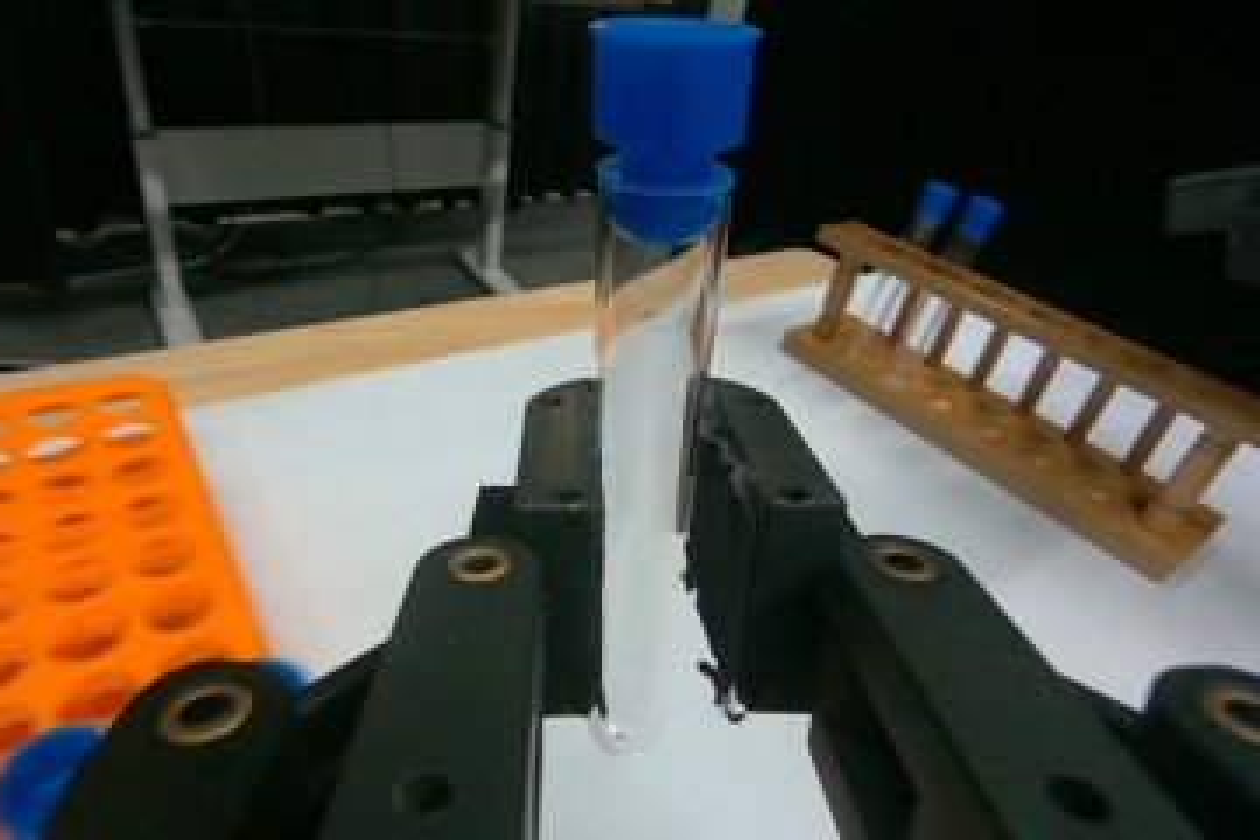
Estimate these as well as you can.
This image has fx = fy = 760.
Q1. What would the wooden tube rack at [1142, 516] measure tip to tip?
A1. 21.7 centimeters.

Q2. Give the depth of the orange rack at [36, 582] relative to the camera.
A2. 21.6 centimeters.

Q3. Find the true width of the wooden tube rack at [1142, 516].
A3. 9.2 centimeters.

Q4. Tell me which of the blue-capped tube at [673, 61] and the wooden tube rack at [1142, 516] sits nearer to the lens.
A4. The blue-capped tube.

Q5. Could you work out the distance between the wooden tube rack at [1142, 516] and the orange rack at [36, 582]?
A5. 45.4 centimeters.

